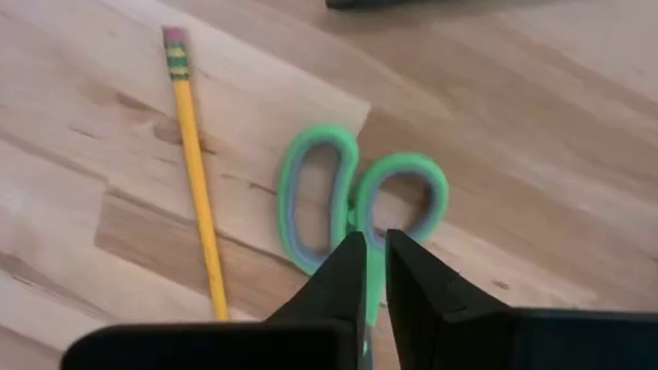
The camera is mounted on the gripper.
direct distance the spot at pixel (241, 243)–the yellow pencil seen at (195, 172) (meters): 0.04
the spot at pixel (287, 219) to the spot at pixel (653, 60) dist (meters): 0.16
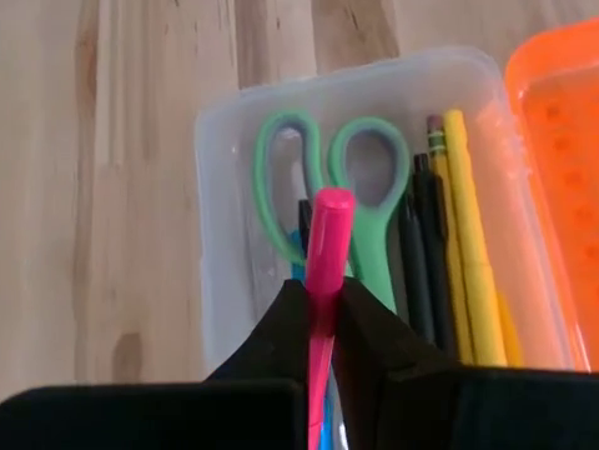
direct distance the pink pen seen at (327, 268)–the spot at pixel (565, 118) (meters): 0.16
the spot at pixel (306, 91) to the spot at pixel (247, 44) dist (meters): 0.07
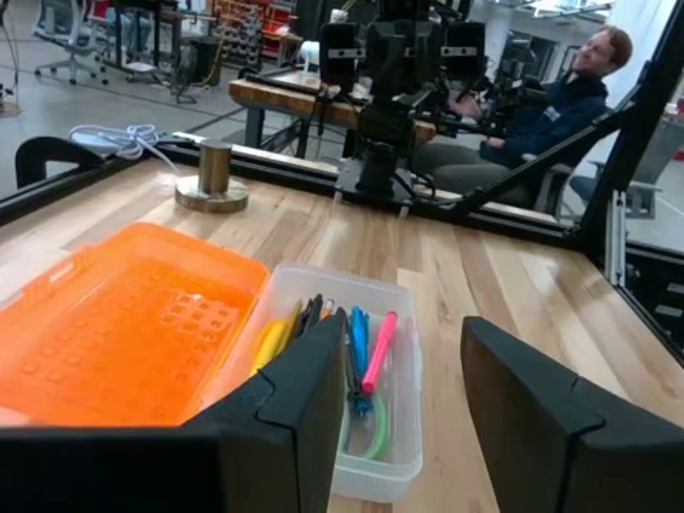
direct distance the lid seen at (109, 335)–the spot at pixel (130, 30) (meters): 5.63
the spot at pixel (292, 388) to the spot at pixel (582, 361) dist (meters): 0.46
